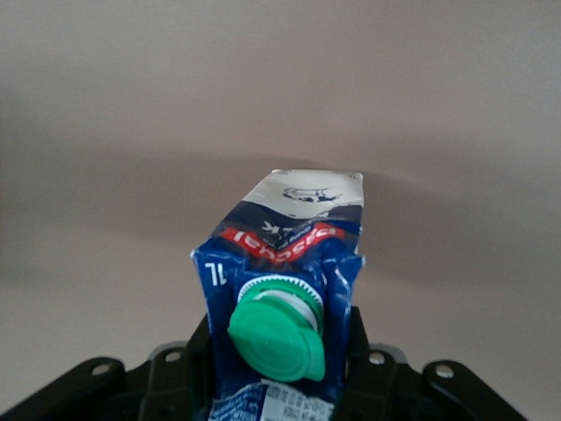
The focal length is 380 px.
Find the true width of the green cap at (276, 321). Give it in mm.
Approximately 32 millimeters.
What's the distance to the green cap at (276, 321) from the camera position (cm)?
Approximately 12.3 centimeters.
